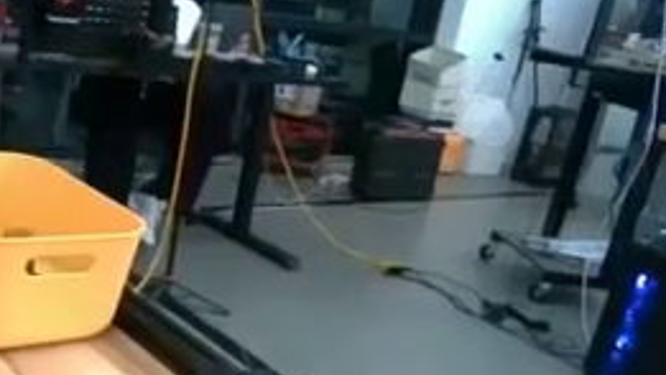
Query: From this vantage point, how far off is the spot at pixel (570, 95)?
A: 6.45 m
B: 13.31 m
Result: A
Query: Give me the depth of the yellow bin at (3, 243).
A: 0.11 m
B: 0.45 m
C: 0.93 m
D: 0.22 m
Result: B
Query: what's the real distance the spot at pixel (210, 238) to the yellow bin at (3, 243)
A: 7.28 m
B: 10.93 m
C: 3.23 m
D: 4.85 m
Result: C
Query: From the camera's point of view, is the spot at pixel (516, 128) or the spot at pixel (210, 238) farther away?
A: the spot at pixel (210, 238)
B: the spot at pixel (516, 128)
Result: B
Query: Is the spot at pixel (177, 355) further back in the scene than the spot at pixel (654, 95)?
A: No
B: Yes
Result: A
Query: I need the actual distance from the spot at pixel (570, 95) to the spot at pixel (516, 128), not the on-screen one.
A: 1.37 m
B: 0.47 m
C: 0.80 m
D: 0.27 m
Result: B
